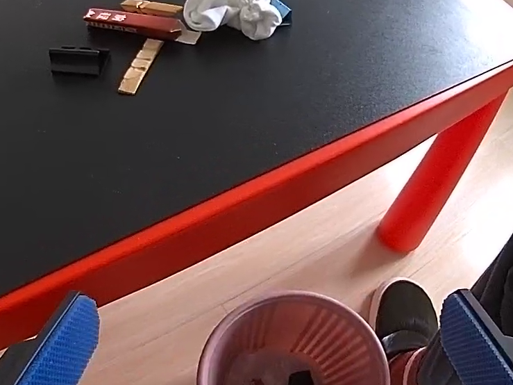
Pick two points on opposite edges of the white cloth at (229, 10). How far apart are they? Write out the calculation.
Physical size: about 6.5 cm
Edge pixels: (184, 20), (271, 2)
Apparent size = sqrt((271 - 184)^2 + (20 - 2)^2) = 89 px
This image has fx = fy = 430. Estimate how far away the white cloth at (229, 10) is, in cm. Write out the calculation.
Depth = focal length * physical size / apparent size = 430 * 6.5 / 89 = 31.4 cm
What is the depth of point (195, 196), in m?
0.23
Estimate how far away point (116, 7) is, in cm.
32.4
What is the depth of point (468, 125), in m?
0.50
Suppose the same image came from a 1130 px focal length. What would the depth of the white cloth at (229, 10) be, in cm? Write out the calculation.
Depth = focal length * physical size / apparent size = 1130 * 6.5 / 89 = 82.5 cm
